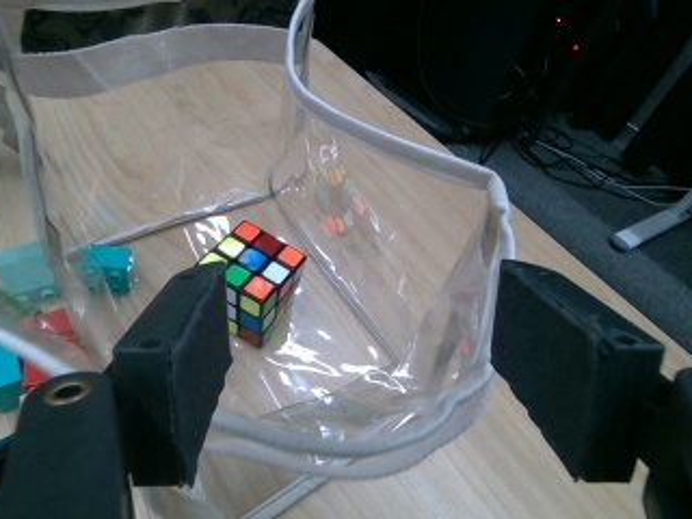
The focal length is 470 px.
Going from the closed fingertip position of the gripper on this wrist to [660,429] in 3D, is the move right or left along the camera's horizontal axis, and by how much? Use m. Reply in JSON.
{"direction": "right", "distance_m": 0.040}

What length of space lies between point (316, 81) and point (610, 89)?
1.859m

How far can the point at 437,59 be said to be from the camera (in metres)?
1.672

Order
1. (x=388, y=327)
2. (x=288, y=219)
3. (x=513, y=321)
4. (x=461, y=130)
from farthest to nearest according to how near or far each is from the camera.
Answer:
(x=461, y=130)
(x=288, y=219)
(x=388, y=327)
(x=513, y=321)

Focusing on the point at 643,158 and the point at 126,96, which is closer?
the point at 126,96

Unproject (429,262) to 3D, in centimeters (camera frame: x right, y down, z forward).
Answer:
(7.6, 0.3, 44.2)

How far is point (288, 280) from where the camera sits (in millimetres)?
323

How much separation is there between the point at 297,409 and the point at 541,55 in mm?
1910

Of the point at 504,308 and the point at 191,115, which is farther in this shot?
the point at 191,115

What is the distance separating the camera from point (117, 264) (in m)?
0.322

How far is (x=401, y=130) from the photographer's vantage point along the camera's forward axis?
22.78 inches

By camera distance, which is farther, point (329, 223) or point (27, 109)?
point (329, 223)

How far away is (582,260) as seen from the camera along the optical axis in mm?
1545

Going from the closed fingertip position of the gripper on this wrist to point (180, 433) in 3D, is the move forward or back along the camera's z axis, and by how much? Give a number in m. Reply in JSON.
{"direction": "back", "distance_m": 0.045}

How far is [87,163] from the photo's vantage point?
0.427m

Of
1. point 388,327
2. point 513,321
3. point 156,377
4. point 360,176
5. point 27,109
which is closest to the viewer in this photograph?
point 156,377

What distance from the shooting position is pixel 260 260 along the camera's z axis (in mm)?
321

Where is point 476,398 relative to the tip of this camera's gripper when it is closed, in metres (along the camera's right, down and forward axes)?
(0.037, 0.036, 0.033)

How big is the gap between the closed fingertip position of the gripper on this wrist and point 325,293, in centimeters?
27.8

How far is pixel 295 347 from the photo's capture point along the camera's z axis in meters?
0.349

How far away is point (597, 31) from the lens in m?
1.377

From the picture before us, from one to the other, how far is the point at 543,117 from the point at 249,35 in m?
1.506

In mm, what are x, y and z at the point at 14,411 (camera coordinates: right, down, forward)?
(-203, 93, 275)

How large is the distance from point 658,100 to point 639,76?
0.412 ft

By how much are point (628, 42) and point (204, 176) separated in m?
2.027

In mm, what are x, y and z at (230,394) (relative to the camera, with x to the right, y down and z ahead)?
(-79, 91, 314)

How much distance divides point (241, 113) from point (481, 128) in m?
1.433
